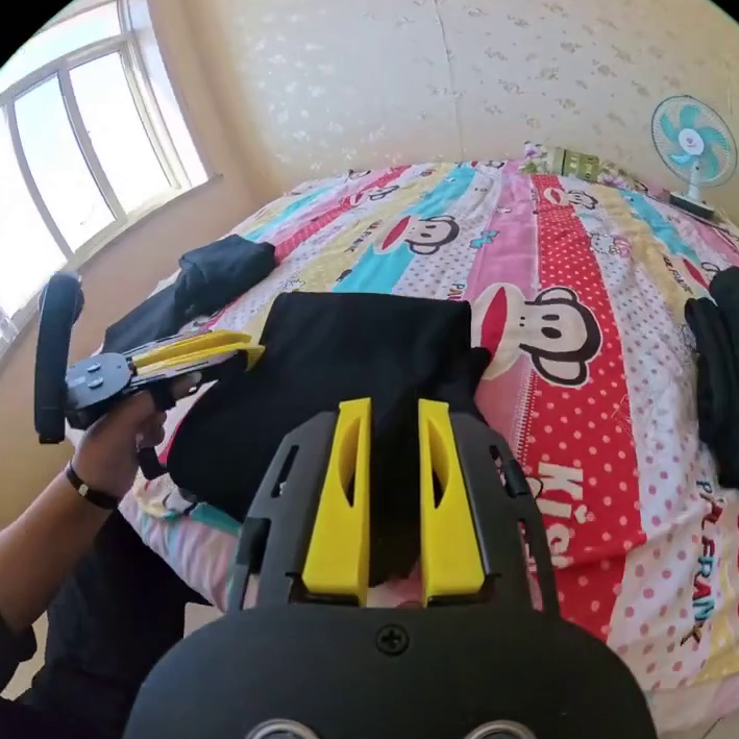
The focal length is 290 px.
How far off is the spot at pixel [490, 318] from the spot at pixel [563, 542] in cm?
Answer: 30.6
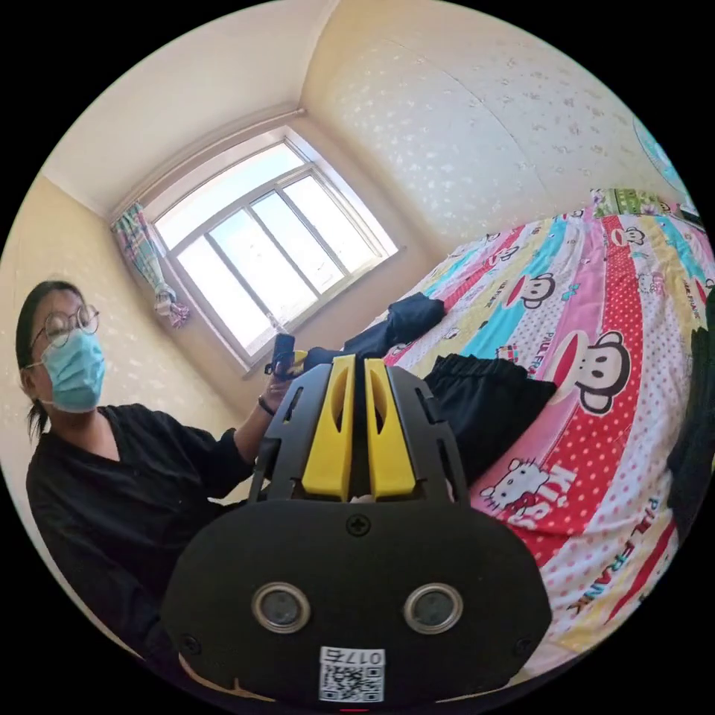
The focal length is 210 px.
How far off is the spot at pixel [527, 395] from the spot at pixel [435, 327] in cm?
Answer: 52.5
